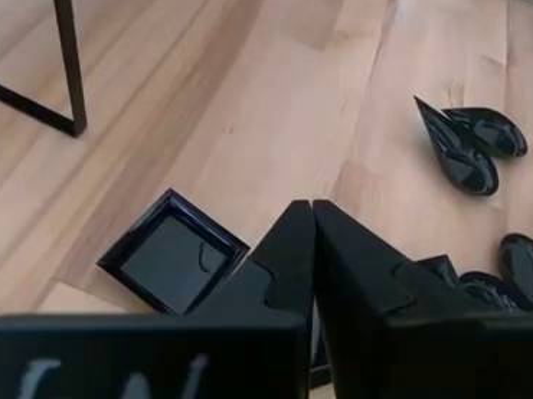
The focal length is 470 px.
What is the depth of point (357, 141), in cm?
37.2
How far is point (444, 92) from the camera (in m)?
0.44
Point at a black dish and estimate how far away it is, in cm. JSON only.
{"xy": [467, 167], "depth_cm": 36.9}
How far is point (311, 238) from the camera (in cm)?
8.4
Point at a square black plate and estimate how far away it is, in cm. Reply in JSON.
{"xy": [176, 254], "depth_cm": 27.5}
